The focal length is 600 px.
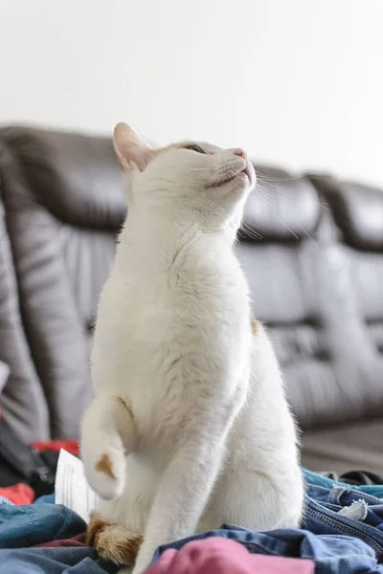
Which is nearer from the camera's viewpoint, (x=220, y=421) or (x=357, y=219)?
(x=220, y=421)

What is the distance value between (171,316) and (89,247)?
2.55 ft

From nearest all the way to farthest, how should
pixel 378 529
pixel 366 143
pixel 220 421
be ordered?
pixel 220 421, pixel 378 529, pixel 366 143

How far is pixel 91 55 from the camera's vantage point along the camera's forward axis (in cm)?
170

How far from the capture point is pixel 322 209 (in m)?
1.99

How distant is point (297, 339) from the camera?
5.88ft

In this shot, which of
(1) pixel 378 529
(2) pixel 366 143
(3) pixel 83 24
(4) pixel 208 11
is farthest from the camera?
(2) pixel 366 143

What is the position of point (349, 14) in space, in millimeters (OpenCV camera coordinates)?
(652, -1121, 2482)

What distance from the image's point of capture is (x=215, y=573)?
0.50m

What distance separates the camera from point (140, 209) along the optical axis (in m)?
0.82

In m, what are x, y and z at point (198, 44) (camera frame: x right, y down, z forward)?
(0.02, -0.80, 1.98)

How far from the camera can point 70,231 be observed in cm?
142

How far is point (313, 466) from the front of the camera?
1.34 meters

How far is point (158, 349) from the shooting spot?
69cm

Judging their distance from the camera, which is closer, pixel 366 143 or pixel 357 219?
pixel 357 219

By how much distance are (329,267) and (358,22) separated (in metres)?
1.19

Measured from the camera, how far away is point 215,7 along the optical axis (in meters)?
2.02

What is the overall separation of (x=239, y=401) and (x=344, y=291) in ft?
4.50

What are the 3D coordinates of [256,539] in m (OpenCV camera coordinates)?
(0.07, 0.26, 0.63)

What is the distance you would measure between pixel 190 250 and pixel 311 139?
1.77 m

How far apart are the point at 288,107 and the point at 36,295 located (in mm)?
1400

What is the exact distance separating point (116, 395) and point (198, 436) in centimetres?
11
